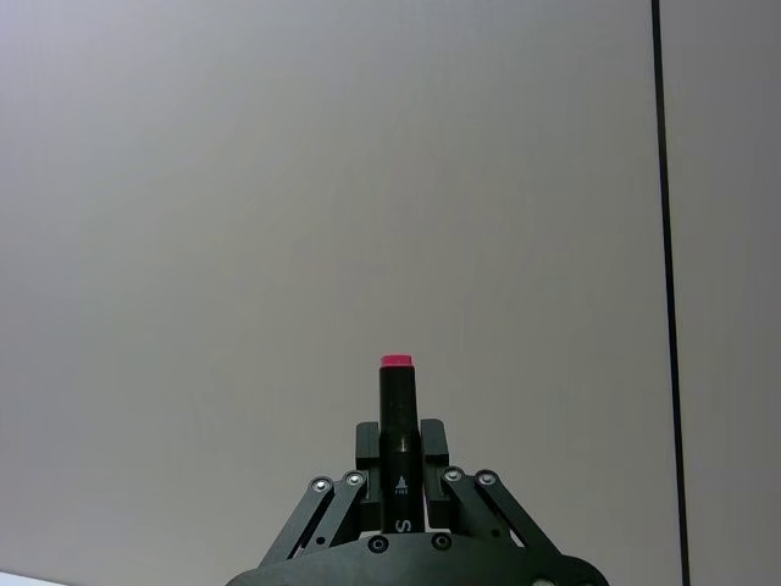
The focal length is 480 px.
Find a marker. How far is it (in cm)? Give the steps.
Position in the image: (399, 432)
Edges: (379, 444), (420, 443)
Apparent size = sqrt((420 - 379)^2 + (444 - 443)^2) = 41 px
Physical size ≈ 1.4 cm
Distance from the camera = focal length * physical size / apparent size = 480 * 1.4 / 41 = 16.4 cm
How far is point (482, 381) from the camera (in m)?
0.338
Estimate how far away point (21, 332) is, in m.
0.475
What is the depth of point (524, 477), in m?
0.335
